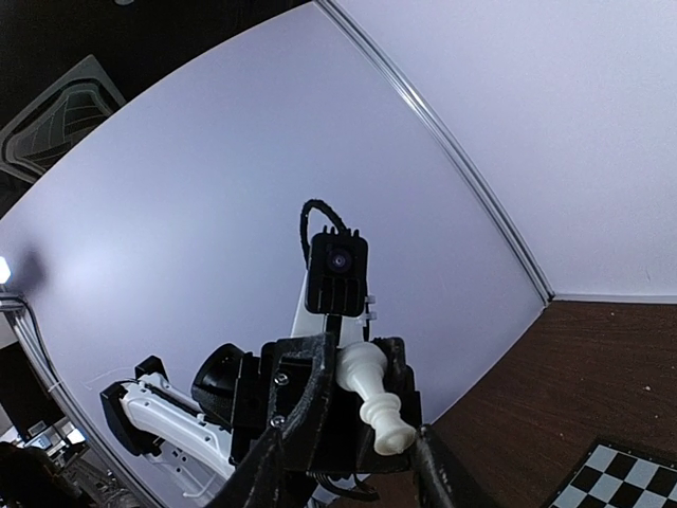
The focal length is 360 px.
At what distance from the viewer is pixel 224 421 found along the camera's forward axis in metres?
0.247

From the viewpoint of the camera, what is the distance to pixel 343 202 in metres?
0.720

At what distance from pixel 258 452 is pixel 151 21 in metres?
2.582

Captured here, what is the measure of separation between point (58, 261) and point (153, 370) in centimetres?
44.0

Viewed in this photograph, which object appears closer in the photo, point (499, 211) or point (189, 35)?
point (499, 211)

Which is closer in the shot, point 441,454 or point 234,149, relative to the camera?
point 441,454

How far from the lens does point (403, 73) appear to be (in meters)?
0.766

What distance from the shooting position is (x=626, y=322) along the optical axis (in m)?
0.482

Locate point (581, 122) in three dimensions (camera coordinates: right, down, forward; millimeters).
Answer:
(374, -203, 457)

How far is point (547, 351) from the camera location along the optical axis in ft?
1.953

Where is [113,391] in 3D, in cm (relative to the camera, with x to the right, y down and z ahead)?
(-26.3, 16.0, 33.1)

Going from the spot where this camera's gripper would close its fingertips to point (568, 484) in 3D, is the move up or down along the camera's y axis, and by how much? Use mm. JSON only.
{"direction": "down", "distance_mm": 226}

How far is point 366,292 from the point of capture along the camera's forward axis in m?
0.215

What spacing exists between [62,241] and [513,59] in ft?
3.033

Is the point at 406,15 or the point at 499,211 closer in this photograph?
the point at 406,15

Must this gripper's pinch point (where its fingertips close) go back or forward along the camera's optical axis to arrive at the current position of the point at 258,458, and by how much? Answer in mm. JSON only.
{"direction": "back", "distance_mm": 20}

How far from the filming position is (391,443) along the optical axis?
0.296ft

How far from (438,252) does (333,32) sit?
1.899ft

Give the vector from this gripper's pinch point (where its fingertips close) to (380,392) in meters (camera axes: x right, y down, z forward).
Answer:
(0.010, -0.011, 0.013)

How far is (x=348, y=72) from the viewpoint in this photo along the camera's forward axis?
75.6cm

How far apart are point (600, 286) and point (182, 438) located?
2.520 ft

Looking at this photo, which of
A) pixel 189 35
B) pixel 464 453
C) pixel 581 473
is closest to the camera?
pixel 581 473

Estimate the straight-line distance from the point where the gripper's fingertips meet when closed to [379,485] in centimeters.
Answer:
61.8

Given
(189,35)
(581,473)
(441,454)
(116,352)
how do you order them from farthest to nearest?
(189,35), (116,352), (581,473), (441,454)

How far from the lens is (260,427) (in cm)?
16.8

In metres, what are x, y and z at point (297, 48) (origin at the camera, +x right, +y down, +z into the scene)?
(-0.107, -0.469, 0.737)

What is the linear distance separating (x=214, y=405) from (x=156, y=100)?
68.7 centimetres
